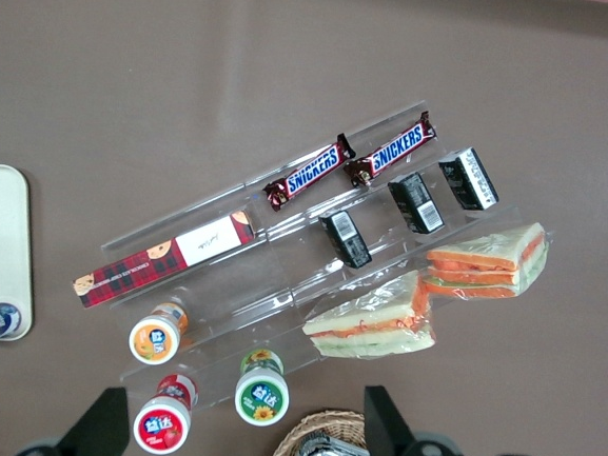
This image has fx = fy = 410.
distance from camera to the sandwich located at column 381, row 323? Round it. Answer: Approx. 41 centimetres
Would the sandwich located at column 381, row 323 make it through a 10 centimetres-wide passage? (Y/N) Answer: Y
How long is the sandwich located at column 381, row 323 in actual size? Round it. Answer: Approx. 14 centimetres
